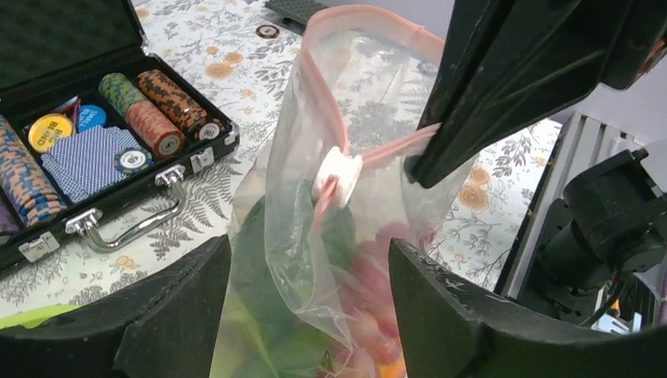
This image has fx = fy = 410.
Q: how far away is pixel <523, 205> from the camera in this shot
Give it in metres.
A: Approximately 0.524 m.
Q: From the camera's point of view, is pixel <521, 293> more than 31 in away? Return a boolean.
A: False
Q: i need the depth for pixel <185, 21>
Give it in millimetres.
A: It's roughly 692 mm from the lens.
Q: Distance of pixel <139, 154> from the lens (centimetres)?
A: Pixel <139, 154> sits about 45.2 cm away.
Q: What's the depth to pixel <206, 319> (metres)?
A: The camera is 0.116 m from pixel <206, 319>.
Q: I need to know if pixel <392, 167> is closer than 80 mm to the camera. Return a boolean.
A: False
